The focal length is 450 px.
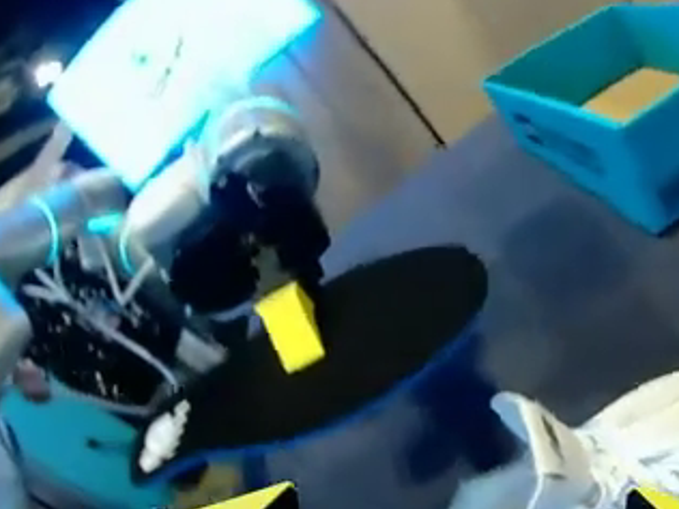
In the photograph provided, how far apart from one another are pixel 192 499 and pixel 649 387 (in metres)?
2.543

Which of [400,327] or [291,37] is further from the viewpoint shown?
[291,37]

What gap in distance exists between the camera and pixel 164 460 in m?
0.228

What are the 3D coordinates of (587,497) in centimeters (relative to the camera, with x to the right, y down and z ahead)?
(12.9, 13.1, 19.1)

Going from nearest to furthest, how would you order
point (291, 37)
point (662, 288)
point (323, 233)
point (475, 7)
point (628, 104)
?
1. point (323, 233)
2. point (662, 288)
3. point (628, 104)
4. point (291, 37)
5. point (475, 7)

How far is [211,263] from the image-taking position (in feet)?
0.958

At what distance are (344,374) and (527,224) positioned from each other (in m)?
0.446

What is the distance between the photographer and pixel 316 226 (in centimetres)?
31.1

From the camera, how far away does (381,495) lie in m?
0.417

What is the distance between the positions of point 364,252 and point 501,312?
0.383 meters

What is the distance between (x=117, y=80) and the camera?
63.27 inches

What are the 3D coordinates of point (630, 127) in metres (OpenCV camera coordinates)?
(0.248, -0.125, 0.333)

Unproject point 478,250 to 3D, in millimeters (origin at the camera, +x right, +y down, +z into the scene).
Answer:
(187, -8, 595)

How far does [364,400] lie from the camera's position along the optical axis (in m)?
0.181

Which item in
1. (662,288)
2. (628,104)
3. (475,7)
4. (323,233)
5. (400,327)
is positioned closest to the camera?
(400,327)

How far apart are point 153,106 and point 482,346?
5.584 ft

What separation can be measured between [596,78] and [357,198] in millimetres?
1535

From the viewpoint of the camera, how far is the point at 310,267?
0.303m

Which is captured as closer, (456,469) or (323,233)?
(323,233)

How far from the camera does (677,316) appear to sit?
1.032 feet

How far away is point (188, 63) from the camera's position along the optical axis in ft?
5.377

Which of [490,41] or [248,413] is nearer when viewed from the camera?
[248,413]

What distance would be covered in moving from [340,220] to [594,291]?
1.853 meters
